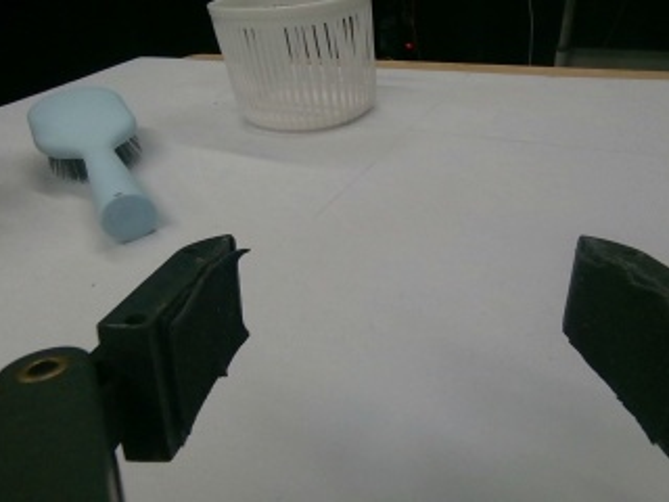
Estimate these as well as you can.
Is the hairbrush seen at (x=97, y=157) out past 0.76 m from the camera? Return a boolean. -> false
What distance separates pixel (x=274, y=331) from the camera? No need to be exact. -> 0.20 m
How far into the scene is pixel (x=454, y=164), counting from the camera? No need to be exact. -> 0.30 m
closest to cam between the basket seen at (x=293, y=63) and pixel (x=368, y=440)? -> pixel (x=368, y=440)
What is the depth value of pixel (x=540, y=285)? No need to be exact. -> 0.20 m
How long would a straight line from the basket seen at (x=293, y=63) to pixel (x=540, y=285) be? No need to be exact. -> 0.24 m
Pixel (x=473, y=243) is how far from the camera? No need to be exact. -> 0.23 m
Compare the depth of pixel (x=262, y=164) and pixel (x=454, y=415); which is closer to the camera? -> pixel (x=454, y=415)
